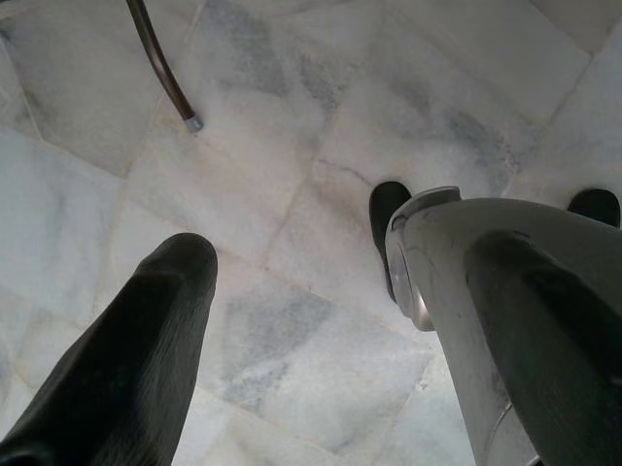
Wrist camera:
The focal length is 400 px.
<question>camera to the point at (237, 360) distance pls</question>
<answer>64.6 centimetres</answer>
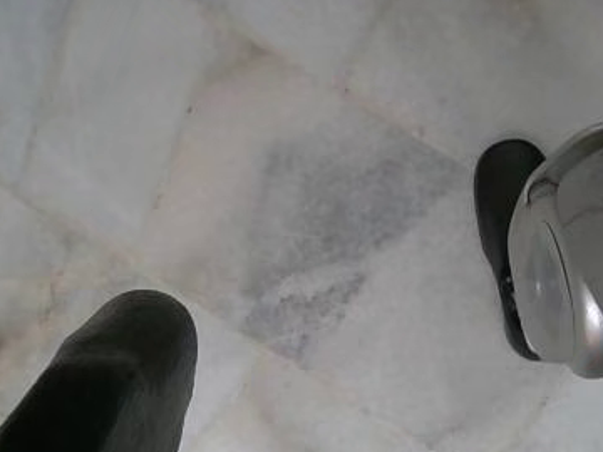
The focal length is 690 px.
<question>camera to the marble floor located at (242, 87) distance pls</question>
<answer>62.0 centimetres</answer>
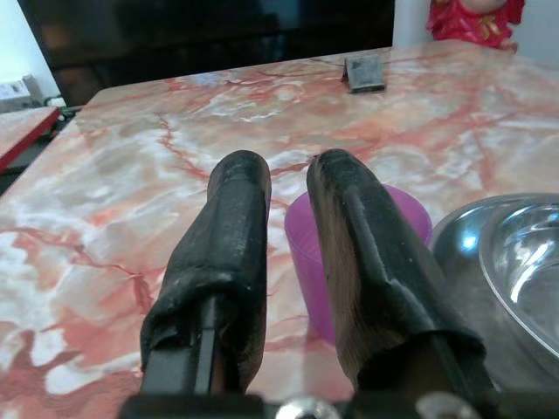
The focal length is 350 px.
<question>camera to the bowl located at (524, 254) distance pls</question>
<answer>22.7 centimetres</answer>
